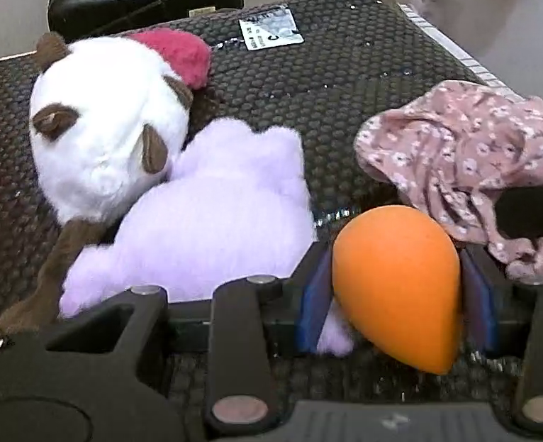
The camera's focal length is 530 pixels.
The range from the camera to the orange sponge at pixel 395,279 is 136 mm.
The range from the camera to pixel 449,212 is 185 mm.
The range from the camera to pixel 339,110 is 292 mm.
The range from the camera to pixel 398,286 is 136 mm.
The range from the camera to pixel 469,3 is 982 mm.
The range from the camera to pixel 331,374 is 180 mm.
